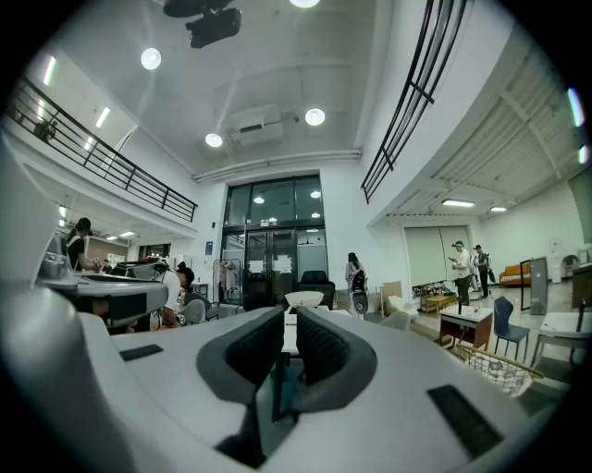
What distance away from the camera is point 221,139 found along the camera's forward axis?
340.7cm

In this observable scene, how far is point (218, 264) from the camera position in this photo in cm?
398.3

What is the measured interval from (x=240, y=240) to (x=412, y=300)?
544.8 centimetres

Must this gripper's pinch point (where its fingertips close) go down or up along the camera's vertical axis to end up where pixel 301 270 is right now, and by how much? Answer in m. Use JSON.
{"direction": "down", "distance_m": 0.829}

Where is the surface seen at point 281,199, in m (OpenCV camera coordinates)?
(-0.377, -1.376, 4.631)

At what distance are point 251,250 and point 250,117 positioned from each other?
3.870 m

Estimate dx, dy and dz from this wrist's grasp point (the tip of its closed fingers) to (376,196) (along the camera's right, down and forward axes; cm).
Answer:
(197.5, -107.6, 283.6)

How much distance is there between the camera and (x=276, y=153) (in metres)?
4.511

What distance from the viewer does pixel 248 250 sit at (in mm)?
4318

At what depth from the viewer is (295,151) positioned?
4.377 m

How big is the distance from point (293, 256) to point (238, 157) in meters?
4.283

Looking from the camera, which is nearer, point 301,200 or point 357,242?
point 357,242

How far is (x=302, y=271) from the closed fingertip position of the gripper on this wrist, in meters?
3.915

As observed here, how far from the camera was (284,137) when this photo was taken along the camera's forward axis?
13.415 ft

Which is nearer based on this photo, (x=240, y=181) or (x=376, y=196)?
(x=376, y=196)

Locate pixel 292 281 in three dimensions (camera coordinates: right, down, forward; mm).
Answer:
(1, 1192, 3875)

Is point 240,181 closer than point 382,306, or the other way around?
point 382,306

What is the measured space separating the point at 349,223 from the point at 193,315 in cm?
388.3

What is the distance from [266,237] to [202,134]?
13.645ft

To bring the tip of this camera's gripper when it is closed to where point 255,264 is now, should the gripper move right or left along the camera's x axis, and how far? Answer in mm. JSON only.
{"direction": "left", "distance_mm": 1124}

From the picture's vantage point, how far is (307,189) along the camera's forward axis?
455.3 centimetres

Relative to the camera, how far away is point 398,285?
3.074 m

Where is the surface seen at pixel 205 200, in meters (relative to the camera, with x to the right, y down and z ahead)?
(-3.268, -1.490, 4.668)

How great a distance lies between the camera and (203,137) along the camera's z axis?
360.9 centimetres

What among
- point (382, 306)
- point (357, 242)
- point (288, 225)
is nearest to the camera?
point (382, 306)

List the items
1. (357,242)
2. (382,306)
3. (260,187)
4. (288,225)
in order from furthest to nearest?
1. (260,187)
2. (288,225)
3. (357,242)
4. (382,306)

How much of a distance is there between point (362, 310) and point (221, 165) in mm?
6294
